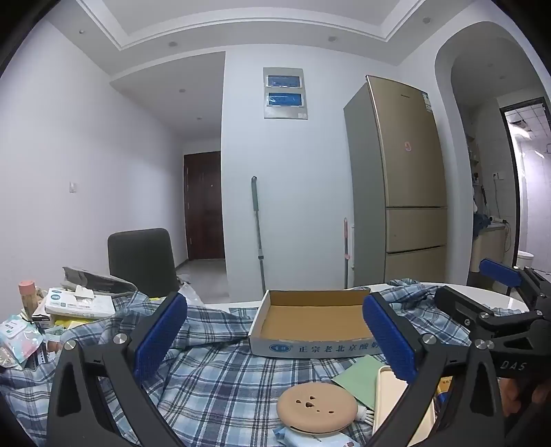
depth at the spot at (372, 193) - 118.4 centimeters.
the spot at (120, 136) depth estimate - 169.2 centimeters.
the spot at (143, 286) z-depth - 89.1 centimeters.
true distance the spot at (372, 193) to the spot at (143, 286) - 138.6 centimeters.
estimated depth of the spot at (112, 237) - 79.6 centimeters.
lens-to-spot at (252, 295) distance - 151.4 centimeters.
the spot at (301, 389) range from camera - 18.2 centimeters.
